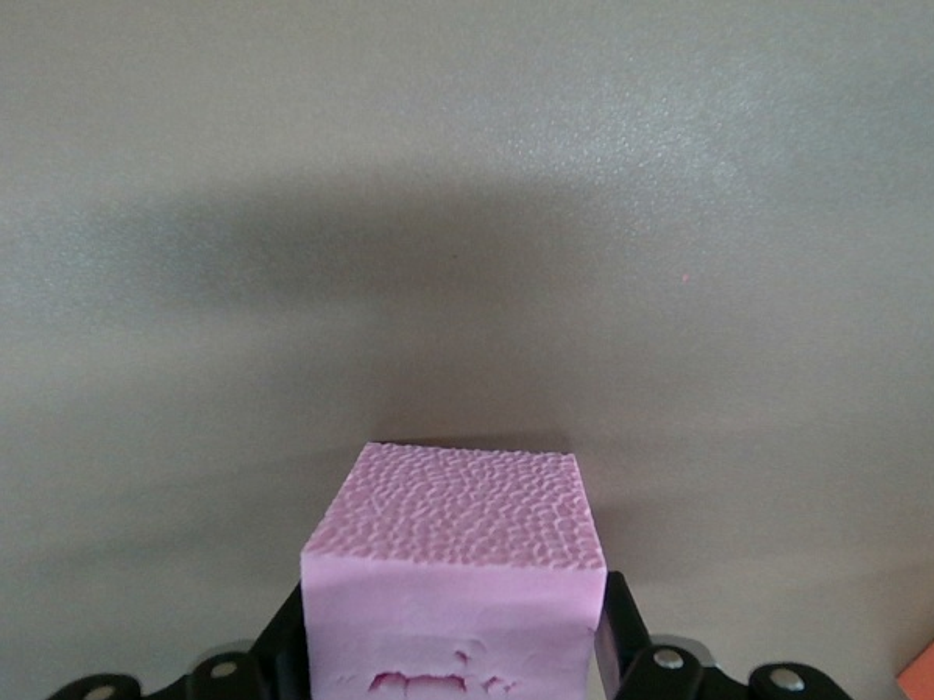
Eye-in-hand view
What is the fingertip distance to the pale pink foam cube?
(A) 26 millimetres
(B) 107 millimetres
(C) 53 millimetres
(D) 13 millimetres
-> (C) 53 millimetres
